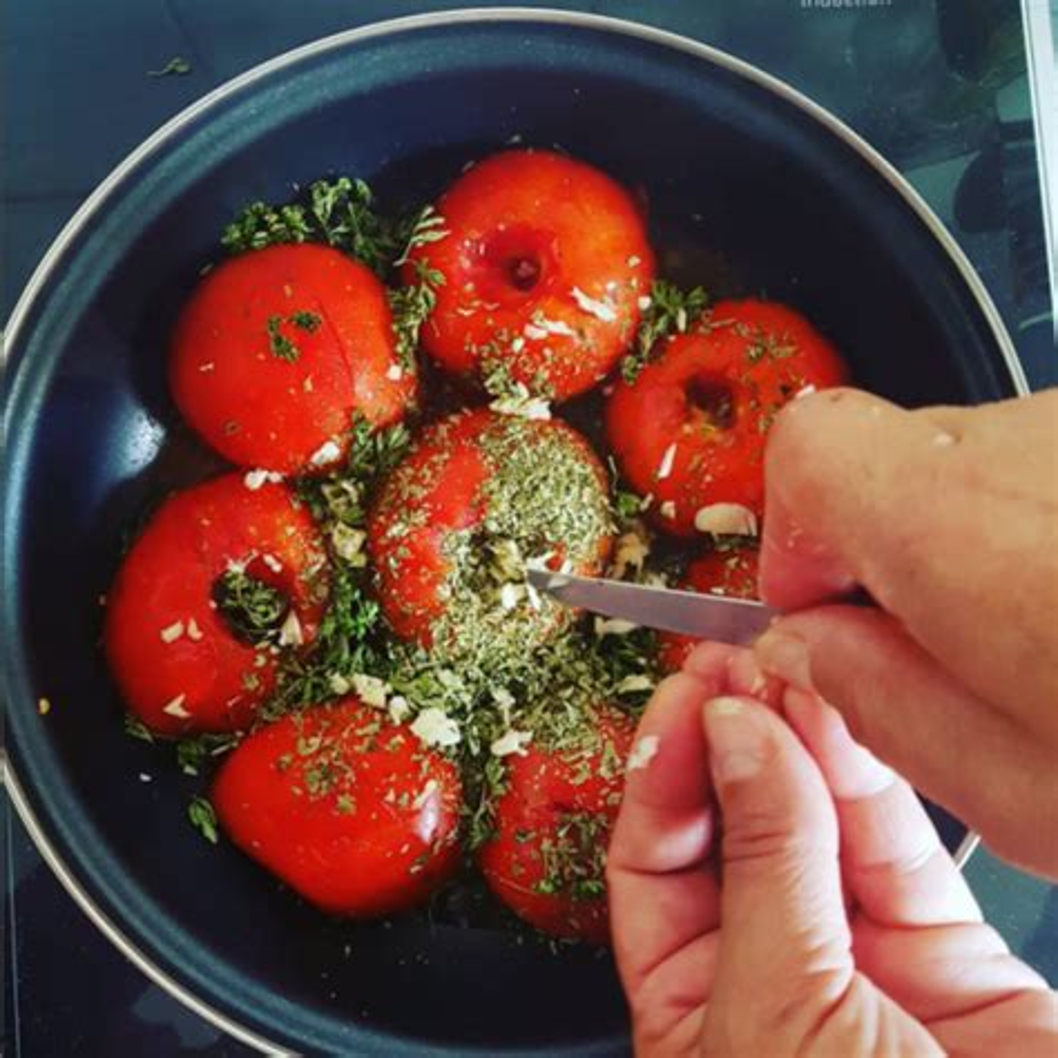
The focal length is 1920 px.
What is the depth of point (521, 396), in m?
0.516
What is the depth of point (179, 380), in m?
0.512
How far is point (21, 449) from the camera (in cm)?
48.9
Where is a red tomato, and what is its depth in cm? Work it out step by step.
Position in the image: (186, 614)
Edges: (148, 726), (264, 485)
Apparent size = √((264 − 148)² + (726 − 485)²) = 267 px
True size ≈ 7.0 cm
Depth = focal length × true size / apparent size = 1920 × 7.0 / 267 = 50.3 cm
